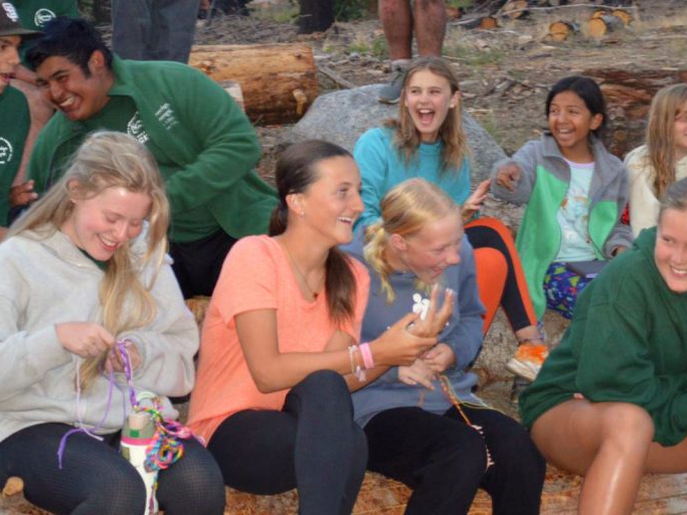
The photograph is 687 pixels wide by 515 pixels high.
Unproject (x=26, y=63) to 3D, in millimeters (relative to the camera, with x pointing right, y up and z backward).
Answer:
(-1309, 800, -4829)

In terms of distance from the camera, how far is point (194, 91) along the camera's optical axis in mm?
4772

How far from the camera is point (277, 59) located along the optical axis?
7201mm

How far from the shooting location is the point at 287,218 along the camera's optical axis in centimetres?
383

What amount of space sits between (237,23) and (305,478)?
11.4 metres

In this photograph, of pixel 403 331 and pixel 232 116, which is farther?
pixel 232 116

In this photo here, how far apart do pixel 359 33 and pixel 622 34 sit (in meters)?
2.61

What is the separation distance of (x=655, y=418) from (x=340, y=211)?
4.05ft

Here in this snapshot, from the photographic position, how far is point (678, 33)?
11.4 metres

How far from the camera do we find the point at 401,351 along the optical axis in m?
3.59

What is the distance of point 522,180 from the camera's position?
5.12 m

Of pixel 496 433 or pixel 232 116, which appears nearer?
pixel 496 433

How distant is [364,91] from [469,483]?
12.7ft

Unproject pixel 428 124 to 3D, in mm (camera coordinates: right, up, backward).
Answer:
(367, 572, -5010)

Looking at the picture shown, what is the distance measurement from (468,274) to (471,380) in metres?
0.38

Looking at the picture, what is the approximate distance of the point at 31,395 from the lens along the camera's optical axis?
338cm

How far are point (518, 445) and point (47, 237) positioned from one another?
159 centimetres

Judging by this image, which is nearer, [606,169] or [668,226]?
[668,226]

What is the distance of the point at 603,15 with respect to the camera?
11927 mm

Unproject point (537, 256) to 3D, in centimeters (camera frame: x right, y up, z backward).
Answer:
(85, 0, -513)

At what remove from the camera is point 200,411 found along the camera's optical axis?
3713 mm
